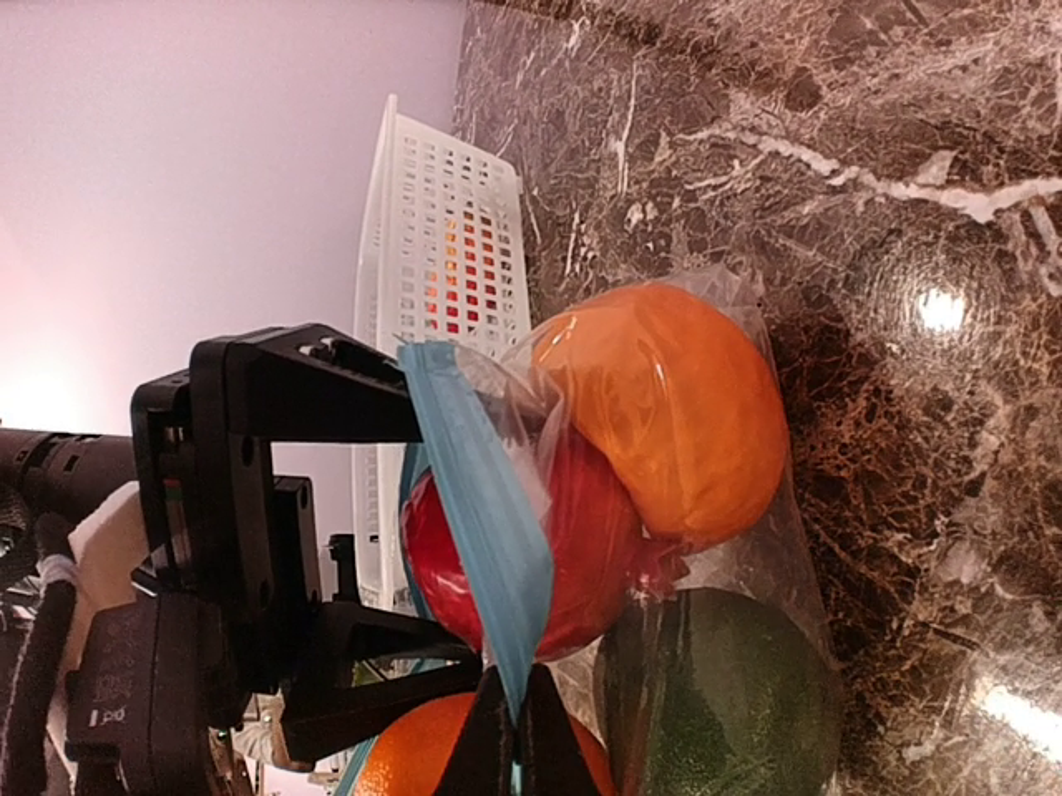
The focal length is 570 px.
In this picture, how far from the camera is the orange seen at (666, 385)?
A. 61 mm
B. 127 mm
B
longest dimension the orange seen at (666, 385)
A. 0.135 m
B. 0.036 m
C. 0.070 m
C
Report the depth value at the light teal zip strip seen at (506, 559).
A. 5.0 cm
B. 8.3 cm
B
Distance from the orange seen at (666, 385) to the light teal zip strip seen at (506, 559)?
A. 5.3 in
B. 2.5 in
B
